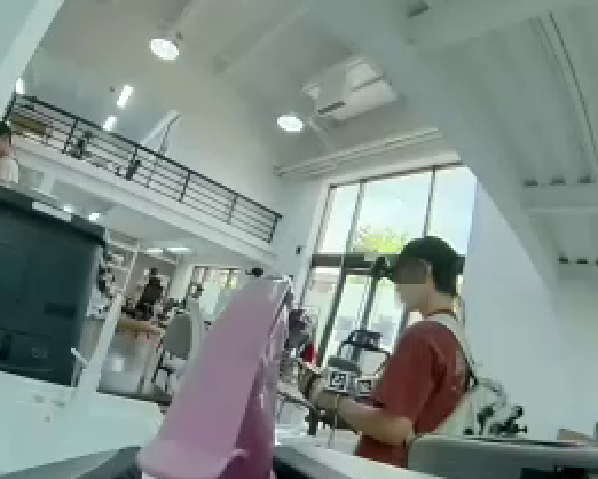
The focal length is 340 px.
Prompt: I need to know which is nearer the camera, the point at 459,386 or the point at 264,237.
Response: The point at 459,386

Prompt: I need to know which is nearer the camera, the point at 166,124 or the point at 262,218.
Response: The point at 166,124

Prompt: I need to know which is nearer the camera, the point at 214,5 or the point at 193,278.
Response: The point at 214,5

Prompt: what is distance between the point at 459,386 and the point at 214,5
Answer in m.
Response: 6.31 m

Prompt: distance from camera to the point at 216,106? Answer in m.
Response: 6.80 m

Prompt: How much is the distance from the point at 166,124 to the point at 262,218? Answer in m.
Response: 2.90 m

